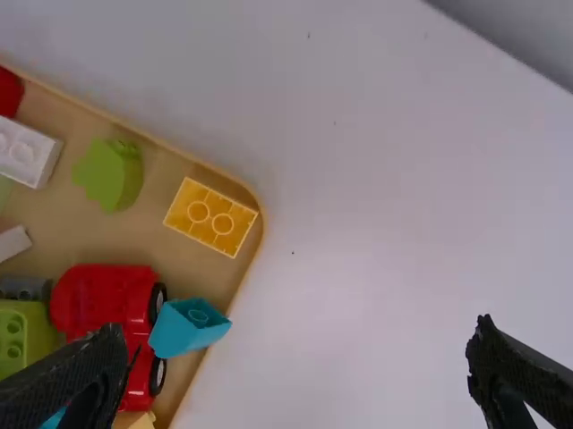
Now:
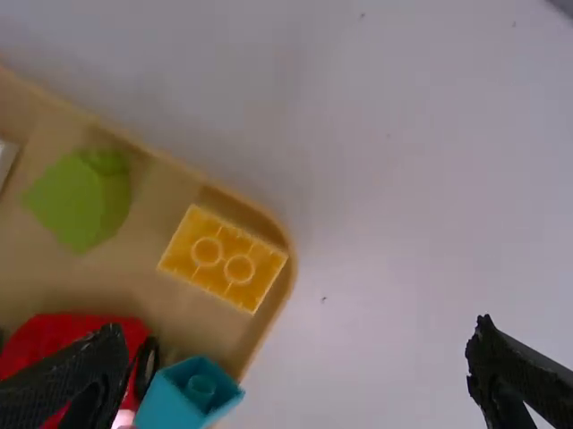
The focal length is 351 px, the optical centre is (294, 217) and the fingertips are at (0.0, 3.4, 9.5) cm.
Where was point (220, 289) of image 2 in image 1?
[209, 239]
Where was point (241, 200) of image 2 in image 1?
[223, 174]
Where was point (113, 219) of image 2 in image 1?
[131, 190]
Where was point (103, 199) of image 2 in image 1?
[124, 173]
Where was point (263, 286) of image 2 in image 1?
[240, 236]
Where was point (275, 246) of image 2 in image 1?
[249, 207]
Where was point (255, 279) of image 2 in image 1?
[234, 231]
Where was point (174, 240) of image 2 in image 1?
[174, 204]
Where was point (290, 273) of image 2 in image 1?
[263, 229]
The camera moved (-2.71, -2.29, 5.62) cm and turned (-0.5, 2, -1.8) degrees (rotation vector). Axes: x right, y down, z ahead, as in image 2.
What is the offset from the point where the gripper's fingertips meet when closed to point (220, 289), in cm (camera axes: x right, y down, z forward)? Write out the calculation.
In image 1: (209, 239)
Lens distortion: small
Without the rotation = (209, 239) rotated by (0.5, -2, 1.8) degrees = (195, 233)
Disparity in y = 233 − 289 = -56 px
Pixels from centre = 233 − 217 = 16 px
Depth = (focal length × move down − pixels from centre × move ahead) ÷ disparity = (351 × (-2.29) − 16 × 5.62) ÷ (-56) = (-803.79 − 89.92) ÷ (-56) = -893.71 ÷ (-56) = 16.0 cm
Right of the camera = (x − centre x) × depth ÷ focal length = (220 − 294) × 16.0 ÷ 351 = -3.4 cm
Down from the camera = (y − centre y) × depth ÷ focal length = (289 − 217) × 16.0 ÷ 351 = 3.3 cm
Offset = (right, down, depth) − fingertips = (-3.4, 3.3, 16.0) − (0.0, 3.4, 9.5) = (-3.4, -0.1, 6.5) cm
Between the fingers? no
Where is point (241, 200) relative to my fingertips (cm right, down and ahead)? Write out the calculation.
In image 1: (223, 174)
Lens distortion: small
Without the rotation = (223, 174) rotated by (0.5, -2, 1.8) degrees = (212, 168)
Disparity in y = 168 − 200 = -32 px
Pixels from centre = 168 − 217 = -49 px
Depth = (focal length × move down − pixels from centre × move ahead) ÷ disparity = (351 × (-2.29) − (-49) × 5.62) ÷ (-32) = (-803.79 − (-275.38)) ÷ (-32) = -528.41 ÷ (-32) = 16.5 cm
Right of the camera = (x − centre x) × depth ÷ focal length = (241 − 294) × 16.5 ÷ 351 = -2.5 cm
Down from the camera = (y − centre y) × depth ÷ focal length = (200 − 217) × 16.5 ÷ 351 = -0.8 cm
Offset = (right, down, depth) − fingertips = (-2.5, -0.8, 16.5) − (0.0, 3.4, 9.5) = (-2.5, -4.2, 7.0) cm
Between the fingers? no
